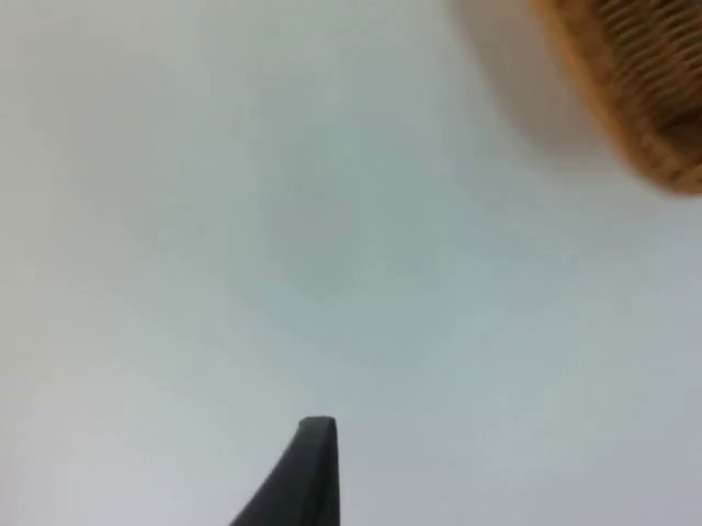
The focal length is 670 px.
How long would a straight line from the surface at (228, 488) to the surface at (631, 129) be in inches? Answer: 9.5 inches
depth of the surface at (83, 116)
Use inches. Answer: 12.6 inches
What depth would a depth sensor at the camera report for the surface at (14, 226) in inches? Answer: 12.6 inches
